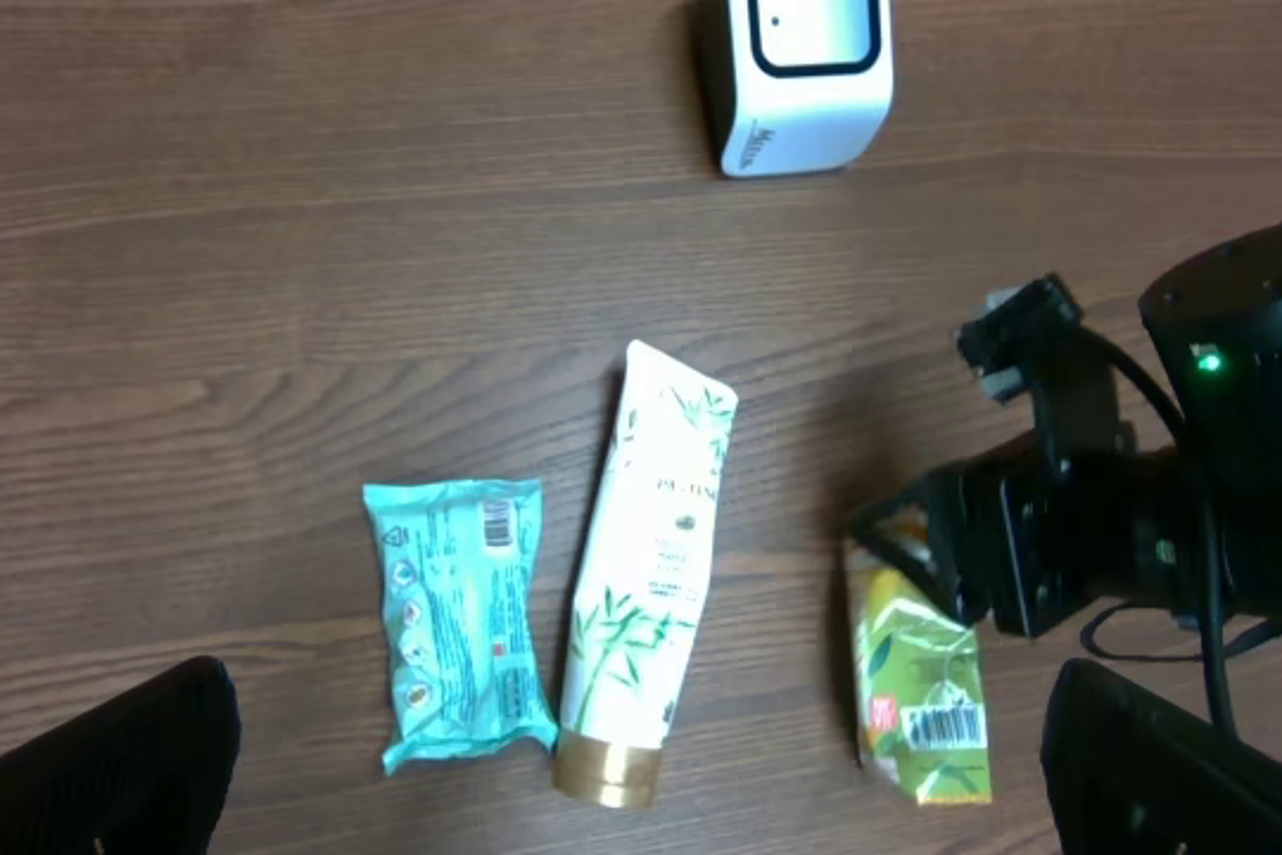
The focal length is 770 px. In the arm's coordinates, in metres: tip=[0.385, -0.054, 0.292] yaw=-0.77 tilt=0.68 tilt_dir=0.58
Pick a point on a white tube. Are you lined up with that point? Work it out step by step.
White tube: at (642, 580)
Going straight down, the gripper lands at: (518, 621)
Error right in the picture ≈ 0.057 m
Error up in the picture ≈ 0.020 m
Picture right, in the arm's axes = (cos(yaw), sin(yaw)) = (cos(-0.77), sin(-0.77)) = (0.718, -0.696)
Picture up, in the arm's axes = (-sin(yaw), cos(yaw)) = (0.696, 0.718)
Move = error right * picture right + error up * picture up = 0.057 * (0.718, -0.696) + 0.020 * (0.696, 0.718) = (0.055, -0.025) m
Goal = tip + move = (0.385, -0.054) + (0.055, -0.025) = (0.440, -0.079) m
Length of the move = sqrt(0.055^2 + (-0.025)^2) = 0.060 m
Lined up (within 0.02 m)? 0.060 >= 0.02, so no
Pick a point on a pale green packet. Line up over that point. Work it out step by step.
Pale green packet: at (459, 530)
Going straight down, the gripper lands at: (518, 621)
Error right in the picture ≈ -0.029 m
Error up in the picture ≈ 0.041 m
Picture right, in the arm's axes = (cos(yaw), sin(yaw)) = (cos(-0.77), sin(-0.77)) = (0.718, -0.696)
Picture up, in the arm's axes = (-sin(yaw), cos(yaw)) = (0.696, 0.718)
Move = error right * picture right + error up * picture up = -0.029 * (0.718, -0.696) + 0.041 * (0.696, 0.718) = (0.008, 0.050) m
Goal = tip + move = (0.385, -0.054) + (0.008, 0.050) = (0.393, -0.004) m
Length of the move = sqrt(0.008^2 + 0.050^2) = 0.051 m
Lined up before moving (within 0.02 m)? 0.051 >= 0.02, so no
